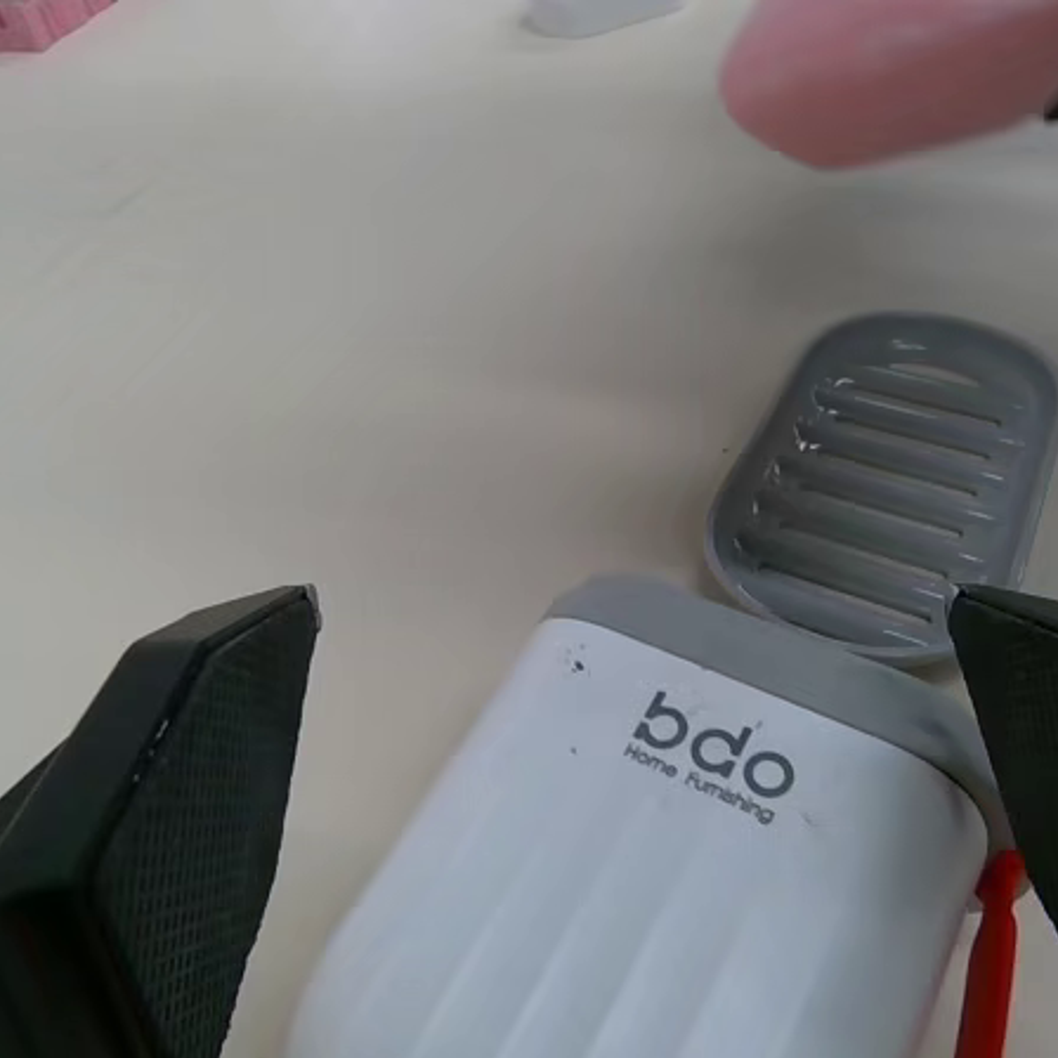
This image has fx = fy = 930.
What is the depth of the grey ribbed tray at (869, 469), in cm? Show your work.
True span ≈ 5.6 cm
Endpoints: (762, 427), (1032, 534)
Apparent span = √((1032 − 762)² + (534 − 427)²) = 290 px
Distance from the camera = focal length × true span / apparent span = 930 × 5.6 / 290 = 18.0 cm
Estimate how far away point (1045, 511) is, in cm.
17.4
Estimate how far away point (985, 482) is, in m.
0.179
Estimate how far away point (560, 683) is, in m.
0.122
